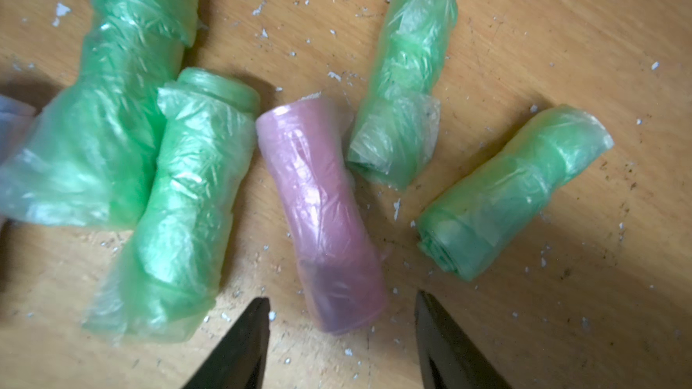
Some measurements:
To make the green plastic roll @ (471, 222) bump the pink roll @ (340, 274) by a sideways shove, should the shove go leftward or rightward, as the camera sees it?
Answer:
leftward
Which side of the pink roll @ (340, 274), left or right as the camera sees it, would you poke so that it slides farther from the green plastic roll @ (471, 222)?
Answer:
right
